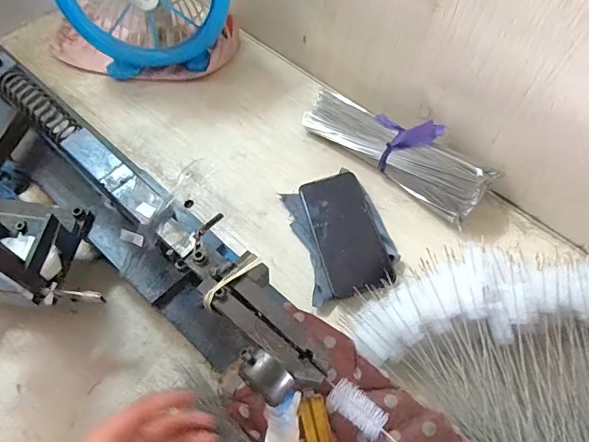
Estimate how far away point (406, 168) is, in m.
0.535
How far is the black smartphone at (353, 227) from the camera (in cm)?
52.4
